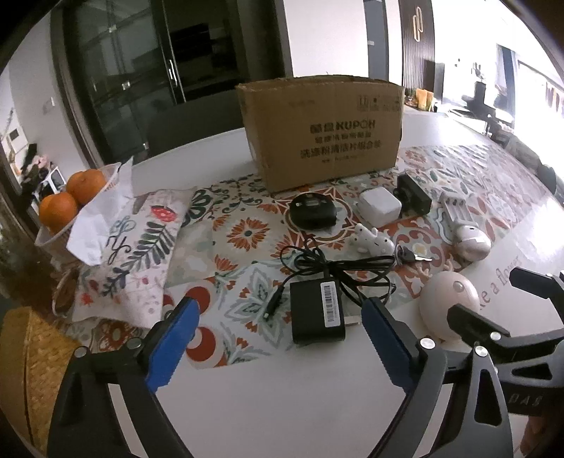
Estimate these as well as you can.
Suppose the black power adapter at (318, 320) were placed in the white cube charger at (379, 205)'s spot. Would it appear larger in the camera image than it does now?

No

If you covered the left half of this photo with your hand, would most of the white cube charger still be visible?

Yes

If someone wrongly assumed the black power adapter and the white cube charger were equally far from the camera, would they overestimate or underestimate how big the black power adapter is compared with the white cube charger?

Overestimate

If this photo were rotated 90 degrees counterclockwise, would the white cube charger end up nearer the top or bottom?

Top

